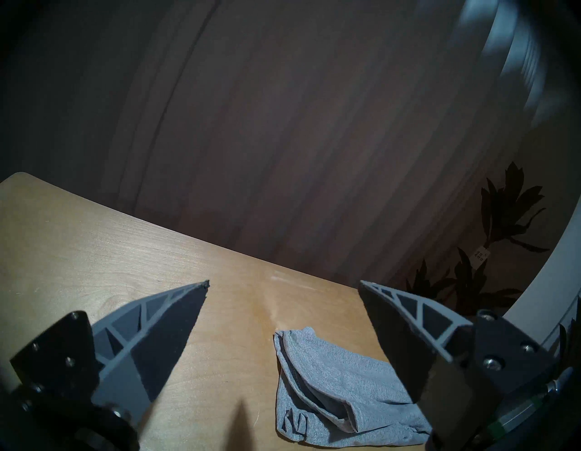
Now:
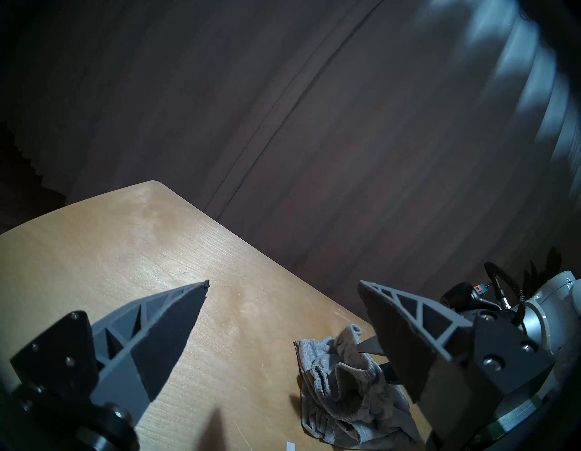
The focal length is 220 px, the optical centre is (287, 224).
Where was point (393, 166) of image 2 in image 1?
[327, 93]
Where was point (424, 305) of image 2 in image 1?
on the gripper
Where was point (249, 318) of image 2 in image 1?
hidden
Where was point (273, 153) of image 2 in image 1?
[181, 99]
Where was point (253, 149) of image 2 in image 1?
[156, 100]
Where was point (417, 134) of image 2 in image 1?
[349, 53]
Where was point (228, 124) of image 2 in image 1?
[122, 77]
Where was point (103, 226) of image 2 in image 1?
out of view
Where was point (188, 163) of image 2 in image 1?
[88, 136]
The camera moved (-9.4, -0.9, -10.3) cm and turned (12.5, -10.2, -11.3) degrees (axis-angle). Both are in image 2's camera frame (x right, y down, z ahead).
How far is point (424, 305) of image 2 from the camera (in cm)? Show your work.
In image 1: it moves with the camera, so can't triangulate
Estimated depth ≈ 7.9 cm
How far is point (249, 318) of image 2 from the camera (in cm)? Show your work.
In image 1: hidden, so can't triangulate
Estimated depth ≈ 30.4 cm
